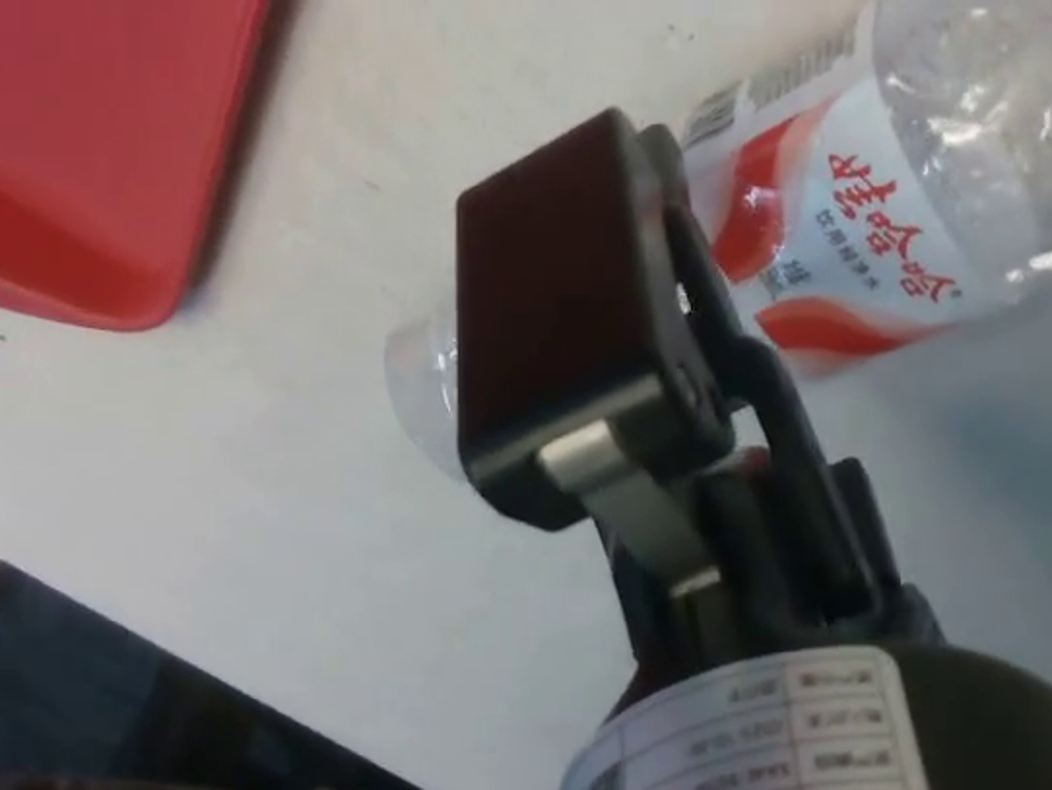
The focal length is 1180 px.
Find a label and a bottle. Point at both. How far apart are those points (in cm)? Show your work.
Label: pixel (843, 263), depth: about 23.9 cm
Bottle: pixel (897, 179), depth: about 22.3 cm
Offset across the image: about 1.4 cm
Depth offset = 23.9 - 22.3 = 1.6 cm
Straight-line distance = sqrt(offset across the image^2 + depth offset^2) = sqrt(1.4^2 + 1.6^2) = 2.1 cm
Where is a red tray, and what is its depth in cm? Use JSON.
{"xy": [105, 101], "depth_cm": 34.2}
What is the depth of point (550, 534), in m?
0.420
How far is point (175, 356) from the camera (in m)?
0.415
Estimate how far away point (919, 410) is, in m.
0.331
